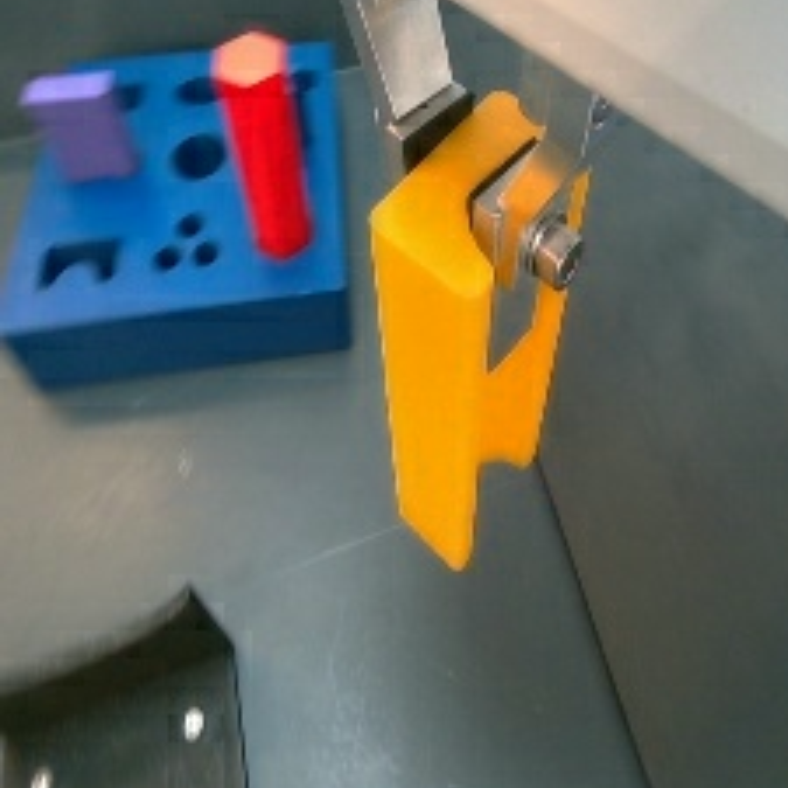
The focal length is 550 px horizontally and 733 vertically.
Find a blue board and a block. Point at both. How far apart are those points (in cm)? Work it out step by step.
Blue board: pixel (159, 267), depth ≈ 38.4 cm
Block: pixel (78, 113), depth ≈ 37.9 cm
Gap in the image plane ≈ 9.7 cm
Depth gap = 38.4 - 37.9 = 0.5 cm
Distance = √(gap in the image plane² + depth gap²) = √(9.7² + 0.5²) = 9.7 cm
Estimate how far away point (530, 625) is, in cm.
33.0
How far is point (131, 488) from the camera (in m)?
0.361
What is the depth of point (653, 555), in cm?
30.4
